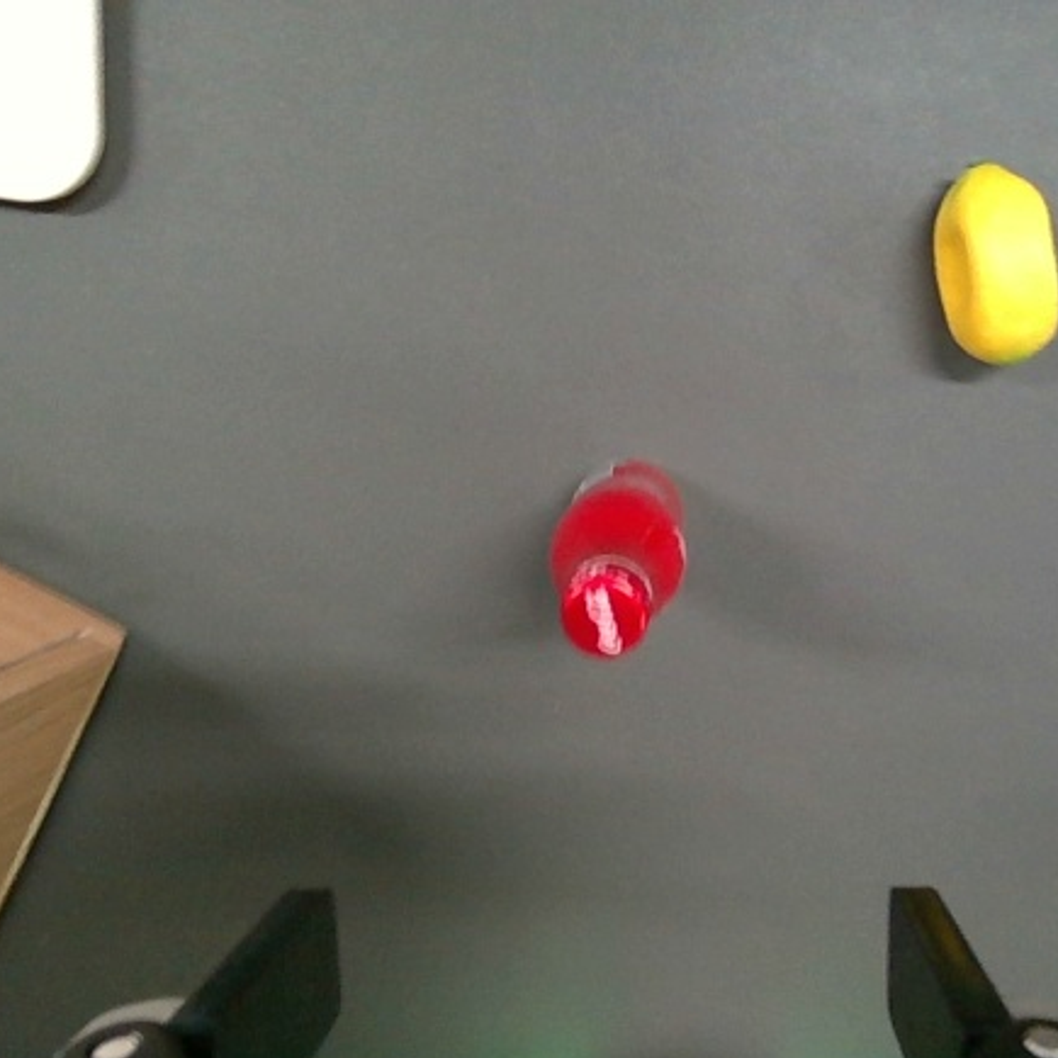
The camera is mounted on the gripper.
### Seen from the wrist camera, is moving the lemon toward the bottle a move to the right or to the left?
Left

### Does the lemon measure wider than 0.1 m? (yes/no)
No

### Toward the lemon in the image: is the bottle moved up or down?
Up

